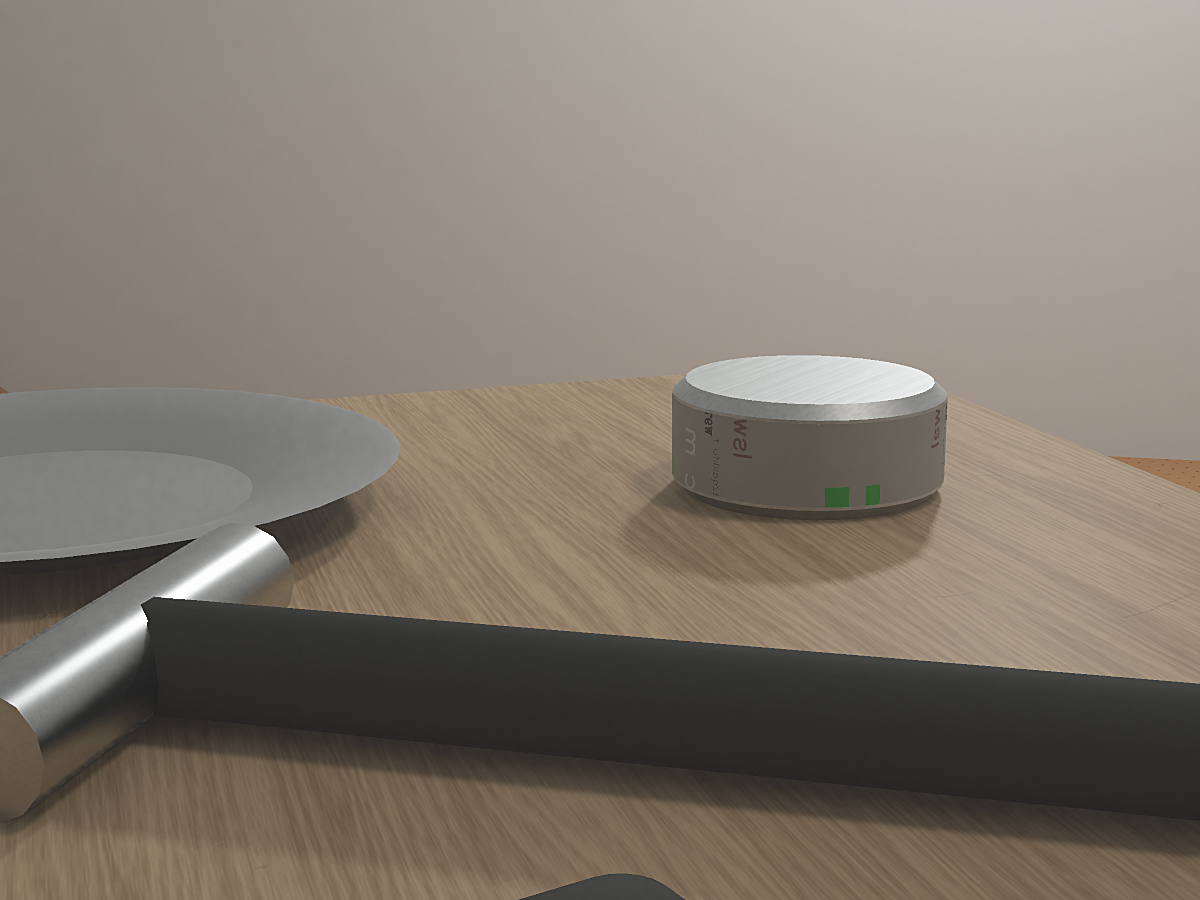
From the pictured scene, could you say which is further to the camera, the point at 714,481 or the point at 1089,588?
the point at 714,481

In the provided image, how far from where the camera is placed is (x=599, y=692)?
335mm

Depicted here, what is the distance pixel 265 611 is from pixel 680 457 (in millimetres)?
203

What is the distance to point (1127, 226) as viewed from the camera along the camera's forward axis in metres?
3.35

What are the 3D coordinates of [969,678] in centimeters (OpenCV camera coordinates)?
(6.8, 4.2, 32.4)

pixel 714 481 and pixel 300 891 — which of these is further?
pixel 714 481

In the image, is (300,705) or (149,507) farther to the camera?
(149,507)

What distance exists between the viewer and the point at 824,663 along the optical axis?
0.33 m

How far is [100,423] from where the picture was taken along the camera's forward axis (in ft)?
1.98

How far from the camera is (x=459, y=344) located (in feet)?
12.19

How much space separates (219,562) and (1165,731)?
0.21 m

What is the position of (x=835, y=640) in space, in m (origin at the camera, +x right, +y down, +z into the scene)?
(0.056, 0.045, 0.418)

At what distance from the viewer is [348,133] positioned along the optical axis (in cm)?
366.2

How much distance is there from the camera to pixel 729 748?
0.33 m

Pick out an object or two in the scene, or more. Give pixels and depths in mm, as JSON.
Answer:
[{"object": "can", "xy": [809, 436], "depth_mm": 508}]

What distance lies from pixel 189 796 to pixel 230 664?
0.098 ft

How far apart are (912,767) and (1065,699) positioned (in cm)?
3.0

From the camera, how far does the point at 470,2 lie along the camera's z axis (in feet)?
11.61
